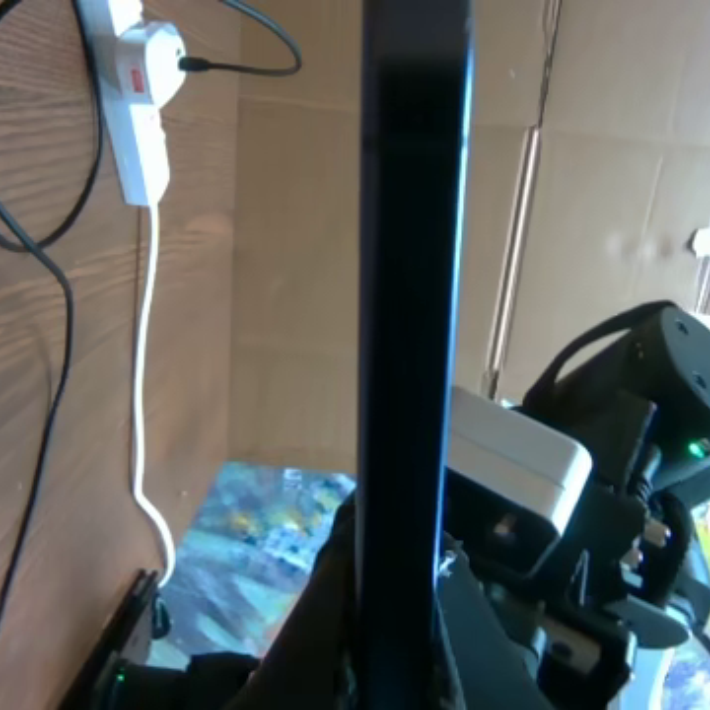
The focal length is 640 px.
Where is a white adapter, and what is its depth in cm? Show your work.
Position in the image: (139, 48)
Edge pixels: (103, 106), (178, 88)
Span in pixels = sqrt((178 - 103)**2 + (106 - 88)**2) = 77 px
Physical span ~ 6.0 cm
Depth = focal length * physical span / span in pixels = 640 * 6.0 / 77 = 49.9 cm
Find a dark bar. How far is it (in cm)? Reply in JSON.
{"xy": [415, 99], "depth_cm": 5.2}
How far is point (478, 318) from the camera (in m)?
1.022
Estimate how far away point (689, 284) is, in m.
0.989
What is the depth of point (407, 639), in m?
0.070
